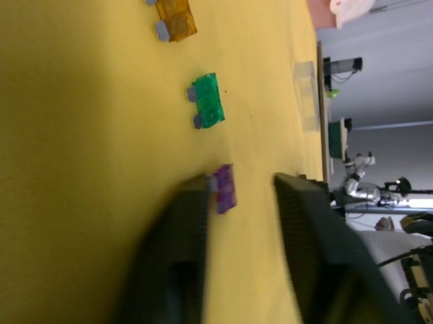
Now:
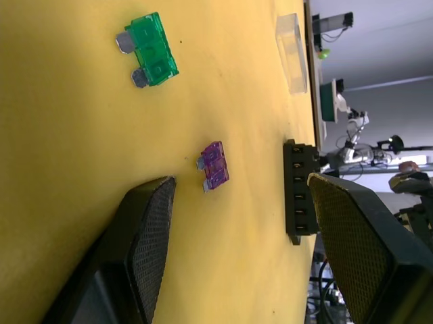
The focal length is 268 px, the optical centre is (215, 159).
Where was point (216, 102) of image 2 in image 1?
[246, 140]
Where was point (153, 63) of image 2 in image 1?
[208, 111]
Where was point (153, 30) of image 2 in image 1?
[211, 86]
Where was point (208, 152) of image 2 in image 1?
moved
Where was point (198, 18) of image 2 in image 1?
[238, 71]
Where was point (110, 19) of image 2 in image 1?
[183, 78]
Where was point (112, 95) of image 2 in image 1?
[181, 134]
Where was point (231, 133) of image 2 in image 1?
[255, 167]
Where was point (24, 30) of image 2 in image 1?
[138, 90]
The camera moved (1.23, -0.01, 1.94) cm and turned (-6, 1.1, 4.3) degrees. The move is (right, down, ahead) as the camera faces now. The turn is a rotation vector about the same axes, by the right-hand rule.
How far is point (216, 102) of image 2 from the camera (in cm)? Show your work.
Same point in image 1: (246, 140)
Lens distortion: small
With the camera's turn undone = (246, 140) rotated by (6, -1.1, -4.3) degrees = (239, 109)
Parallax in x = 239 - 216 = 23 px
Pixels from centre = 239 - 215 = 24 px
Depth = (focal length * move right - pixels from centre * move ahead) / parallax = (268 * 1.23 - 24 * 1.94) / 23 = (329.64 - 46.56) / 23 = 283.08 / 23 = 12.3 cm
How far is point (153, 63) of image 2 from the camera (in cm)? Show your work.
Same point in image 1: (208, 111)
Lens distortion: small
With the camera's turn undone = (208, 111) rotated by (6, -1.1, -4.3) degrees = (198, 82)
Parallax in x = 198 - 153 = 45 px
Pixels from centre = 198 - 215 = -17 px
Depth = (focal length * move right - pixels from centre * move ahead) / parallax = (268 * 1.23 - (-17) * 1.94) / 45 = (329.64 - (-32.98)) / 45 = 362.62 / 45 = 8.1 cm
